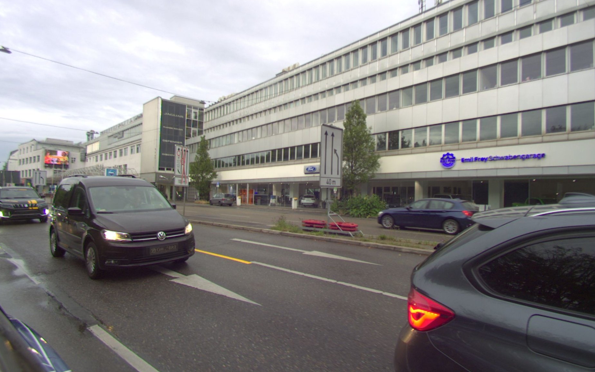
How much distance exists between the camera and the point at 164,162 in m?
61.1

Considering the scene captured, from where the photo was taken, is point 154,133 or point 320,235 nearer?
point 320,235

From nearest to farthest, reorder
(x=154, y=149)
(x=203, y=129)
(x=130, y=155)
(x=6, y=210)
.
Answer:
1. (x=6, y=210)
2. (x=154, y=149)
3. (x=203, y=129)
4. (x=130, y=155)

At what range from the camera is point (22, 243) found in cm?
893

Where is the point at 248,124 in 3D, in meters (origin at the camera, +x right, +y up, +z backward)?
(-7.01, 8.58, -45.97)

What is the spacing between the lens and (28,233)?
10830 mm

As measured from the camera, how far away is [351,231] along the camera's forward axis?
10077 mm

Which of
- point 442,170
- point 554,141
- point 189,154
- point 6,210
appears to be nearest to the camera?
point 6,210

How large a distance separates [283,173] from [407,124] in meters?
17.0

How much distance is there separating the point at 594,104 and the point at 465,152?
7.56 metres

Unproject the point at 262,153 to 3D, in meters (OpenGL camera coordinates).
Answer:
(-4.93, 4.44, -45.34)

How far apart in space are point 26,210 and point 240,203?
102 feet

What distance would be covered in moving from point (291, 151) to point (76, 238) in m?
35.9

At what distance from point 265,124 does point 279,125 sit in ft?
7.67

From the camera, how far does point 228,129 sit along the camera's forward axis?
5017cm

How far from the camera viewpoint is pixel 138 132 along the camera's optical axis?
224 feet

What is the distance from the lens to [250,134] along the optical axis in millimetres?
49677

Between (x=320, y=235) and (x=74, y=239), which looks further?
(x=320, y=235)

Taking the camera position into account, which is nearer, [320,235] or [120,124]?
[320,235]

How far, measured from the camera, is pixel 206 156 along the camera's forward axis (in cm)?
4990

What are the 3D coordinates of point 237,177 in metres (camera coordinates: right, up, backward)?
(-8.96, 1.20, -47.72)

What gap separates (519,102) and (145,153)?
6162 centimetres

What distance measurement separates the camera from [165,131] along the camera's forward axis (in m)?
61.2
